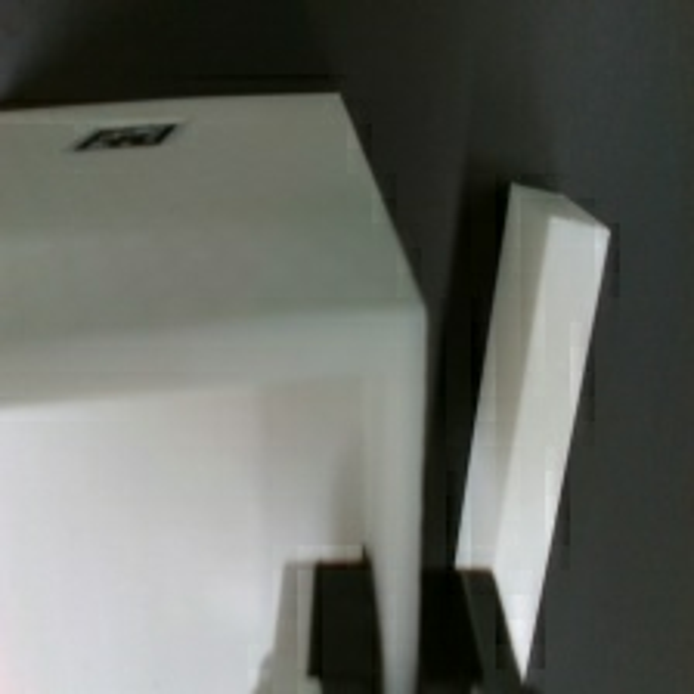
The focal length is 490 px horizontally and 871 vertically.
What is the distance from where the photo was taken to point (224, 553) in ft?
0.476

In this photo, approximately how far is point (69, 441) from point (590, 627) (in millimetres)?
217

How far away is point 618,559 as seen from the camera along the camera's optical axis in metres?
0.221

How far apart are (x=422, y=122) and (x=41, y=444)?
130 mm

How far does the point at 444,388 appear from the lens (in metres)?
0.194

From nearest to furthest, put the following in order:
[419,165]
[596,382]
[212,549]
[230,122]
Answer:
[230,122]
[212,549]
[419,165]
[596,382]

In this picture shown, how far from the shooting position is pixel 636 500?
215mm

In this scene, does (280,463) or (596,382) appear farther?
(596,382)

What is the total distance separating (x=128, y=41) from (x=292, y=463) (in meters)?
0.092

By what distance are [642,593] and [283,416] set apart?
18.4 centimetres

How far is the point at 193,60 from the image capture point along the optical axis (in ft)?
0.521

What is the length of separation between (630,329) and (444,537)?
3.48 inches

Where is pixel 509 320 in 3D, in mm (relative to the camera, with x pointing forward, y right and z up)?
(175, 56, 4)

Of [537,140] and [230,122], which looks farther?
[537,140]

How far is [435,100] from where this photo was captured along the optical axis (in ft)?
0.559

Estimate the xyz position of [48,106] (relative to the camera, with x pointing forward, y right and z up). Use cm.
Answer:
(15.7, -9.7, 4.2)

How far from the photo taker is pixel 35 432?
133 millimetres

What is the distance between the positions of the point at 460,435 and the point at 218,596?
10.1 cm

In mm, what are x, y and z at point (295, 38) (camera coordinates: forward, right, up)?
(161, -18, 56)

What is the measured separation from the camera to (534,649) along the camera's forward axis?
0.226 m

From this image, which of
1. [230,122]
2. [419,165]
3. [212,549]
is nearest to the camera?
[230,122]

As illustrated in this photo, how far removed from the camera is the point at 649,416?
0.678ft

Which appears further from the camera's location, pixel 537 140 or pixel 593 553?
pixel 593 553
